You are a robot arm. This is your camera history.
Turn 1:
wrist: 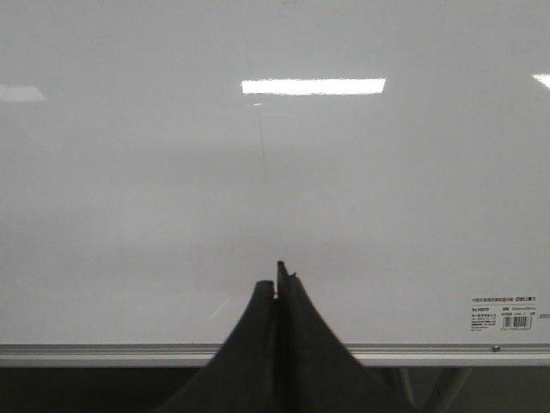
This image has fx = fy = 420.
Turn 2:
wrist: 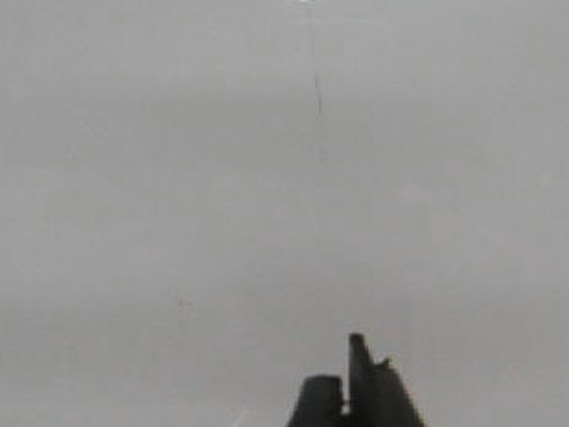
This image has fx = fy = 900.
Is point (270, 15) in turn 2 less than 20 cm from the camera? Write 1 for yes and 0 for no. 0
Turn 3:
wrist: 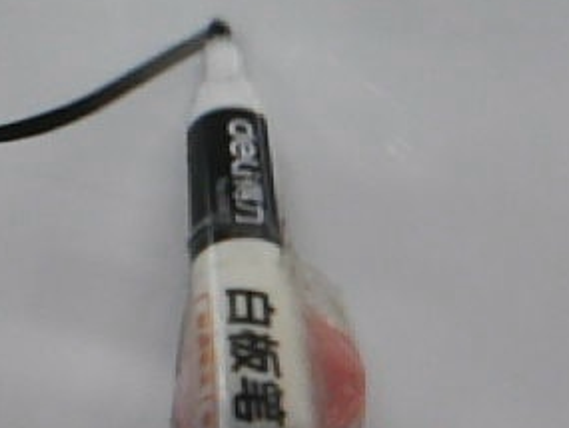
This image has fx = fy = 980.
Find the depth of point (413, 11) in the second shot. Approximately 28.8 cm.
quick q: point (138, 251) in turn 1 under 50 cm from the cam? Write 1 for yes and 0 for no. 1
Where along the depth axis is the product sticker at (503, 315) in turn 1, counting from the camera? Approximately 31.5 cm.
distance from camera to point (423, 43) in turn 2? Approximately 29.0 cm.
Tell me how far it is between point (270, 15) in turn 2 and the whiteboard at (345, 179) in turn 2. Approximately 5.9 cm.
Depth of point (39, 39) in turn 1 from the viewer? Approximately 28.8 cm.
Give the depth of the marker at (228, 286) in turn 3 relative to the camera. Approximately 17.3 cm.
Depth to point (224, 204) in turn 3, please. Approximately 18.7 cm.
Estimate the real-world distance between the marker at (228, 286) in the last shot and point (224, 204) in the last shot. Approximately 2.0 cm.
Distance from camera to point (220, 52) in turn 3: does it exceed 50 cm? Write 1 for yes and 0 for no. 0
